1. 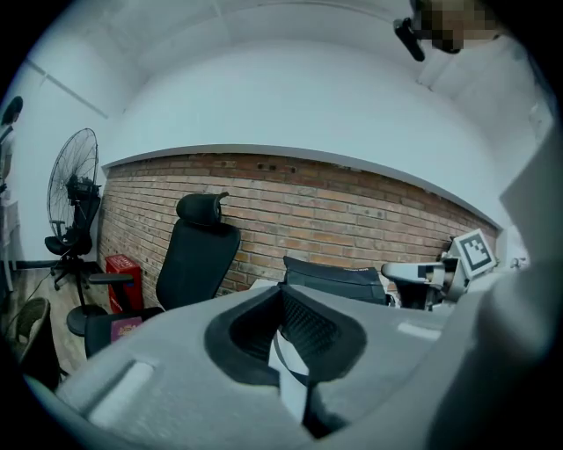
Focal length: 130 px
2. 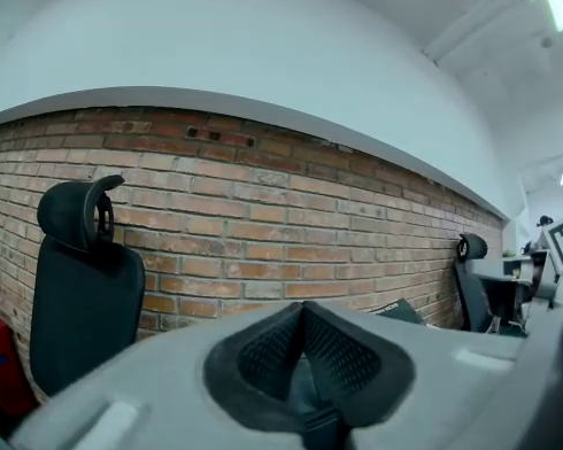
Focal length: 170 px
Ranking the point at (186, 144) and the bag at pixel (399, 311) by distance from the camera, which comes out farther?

The point at (186, 144).

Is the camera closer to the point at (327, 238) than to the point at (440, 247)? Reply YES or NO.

YES.

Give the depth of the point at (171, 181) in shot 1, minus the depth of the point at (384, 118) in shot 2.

25.8 centimeters.

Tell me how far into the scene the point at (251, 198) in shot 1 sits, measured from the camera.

71.5 centimeters.

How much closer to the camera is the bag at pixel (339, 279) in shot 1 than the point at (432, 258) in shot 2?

37.3 centimeters.

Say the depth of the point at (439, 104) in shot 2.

66.6 centimeters.

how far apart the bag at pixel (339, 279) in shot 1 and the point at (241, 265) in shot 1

52.8 centimeters.

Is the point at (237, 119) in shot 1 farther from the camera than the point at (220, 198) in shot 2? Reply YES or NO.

YES.

